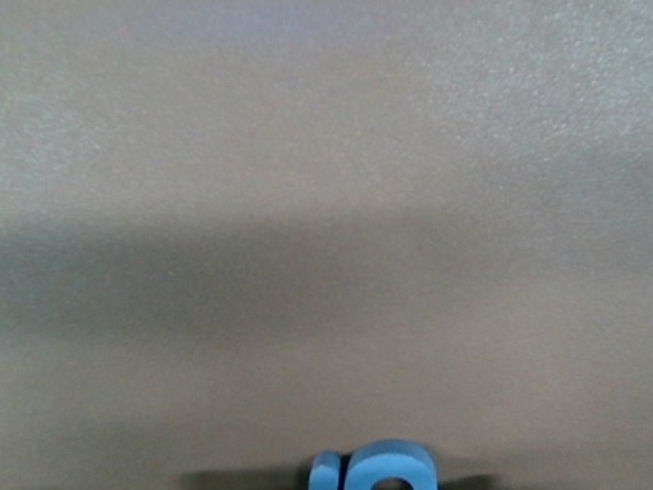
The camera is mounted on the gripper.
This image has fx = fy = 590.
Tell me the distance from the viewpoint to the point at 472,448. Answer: about 148 mm
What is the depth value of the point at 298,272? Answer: about 147 mm
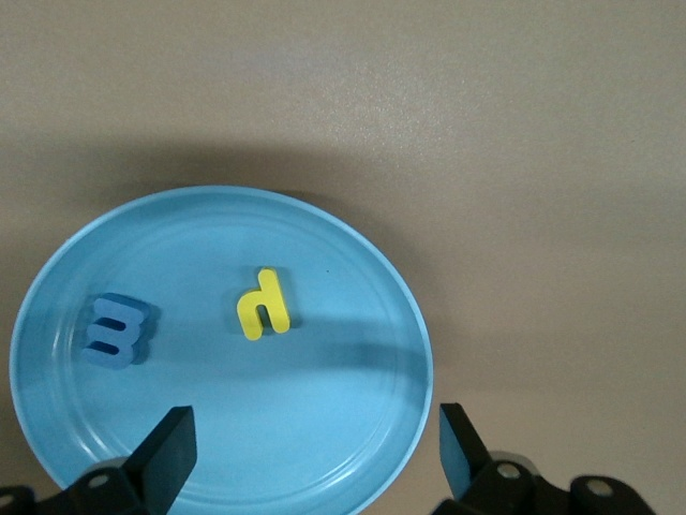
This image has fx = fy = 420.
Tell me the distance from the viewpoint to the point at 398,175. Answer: about 202 mm
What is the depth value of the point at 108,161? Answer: about 190 mm
